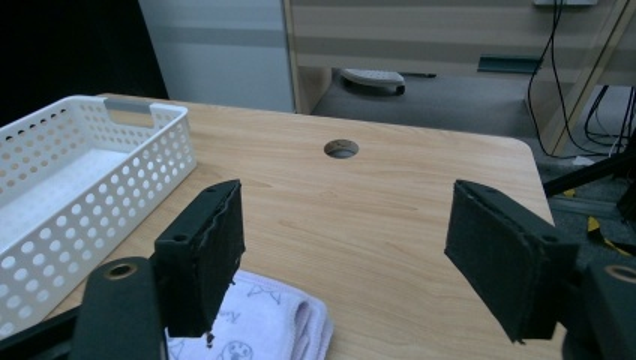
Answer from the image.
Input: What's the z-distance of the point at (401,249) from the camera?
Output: 12.4 inches
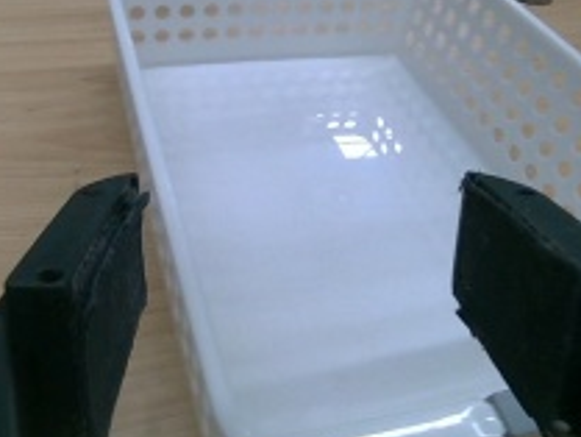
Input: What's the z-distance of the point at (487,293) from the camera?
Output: 3.8 inches
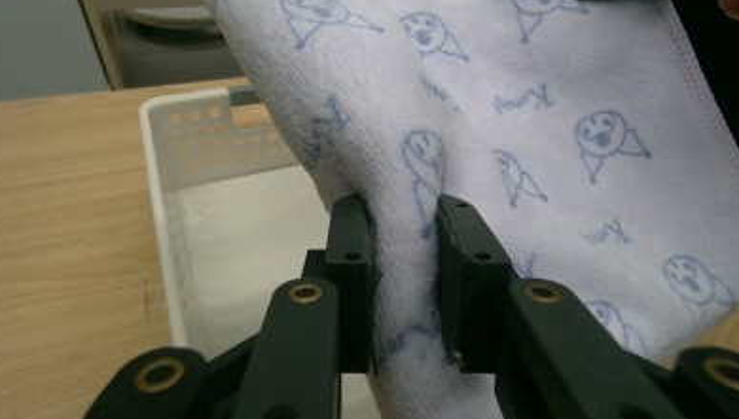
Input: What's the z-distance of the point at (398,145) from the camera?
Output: 3.7 inches
